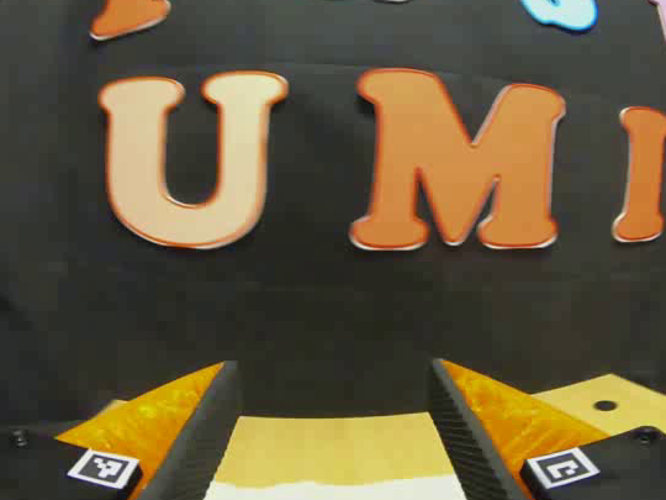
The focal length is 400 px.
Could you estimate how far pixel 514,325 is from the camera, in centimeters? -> Looking through the camera, pixel 514,325 is about 66.4 cm away.
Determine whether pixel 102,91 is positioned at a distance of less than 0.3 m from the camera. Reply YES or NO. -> NO
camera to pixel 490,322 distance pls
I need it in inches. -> Looking through the camera, pixel 490,322 is about 25.9 in away.
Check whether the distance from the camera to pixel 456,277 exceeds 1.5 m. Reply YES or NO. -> NO
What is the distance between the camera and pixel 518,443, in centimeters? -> Measured from the camera, pixel 518,443 is 8.5 cm away.
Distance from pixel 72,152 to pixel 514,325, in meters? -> Going straight from pixel 514,325 to pixel 72,152 covers 0.880 m.
